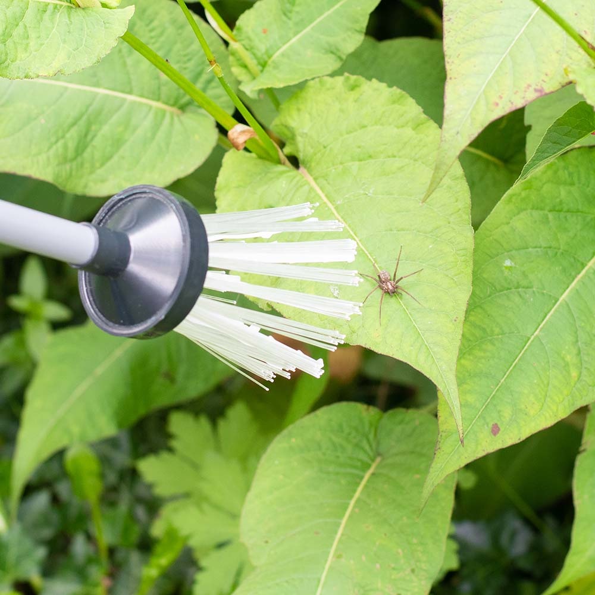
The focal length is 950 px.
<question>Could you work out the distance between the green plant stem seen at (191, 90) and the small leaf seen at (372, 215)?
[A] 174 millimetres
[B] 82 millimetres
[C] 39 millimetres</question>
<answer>[B] 82 millimetres</answer>
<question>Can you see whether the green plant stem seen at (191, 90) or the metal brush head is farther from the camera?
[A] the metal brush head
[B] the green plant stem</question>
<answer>[B] the green plant stem</answer>
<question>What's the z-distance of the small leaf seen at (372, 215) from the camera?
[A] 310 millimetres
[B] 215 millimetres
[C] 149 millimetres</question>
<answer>[A] 310 millimetres</answer>
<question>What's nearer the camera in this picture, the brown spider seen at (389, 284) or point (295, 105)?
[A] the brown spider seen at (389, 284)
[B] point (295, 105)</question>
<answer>[A] the brown spider seen at (389, 284)</answer>
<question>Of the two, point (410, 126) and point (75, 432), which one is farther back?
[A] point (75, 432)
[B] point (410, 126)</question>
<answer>[A] point (75, 432)</answer>
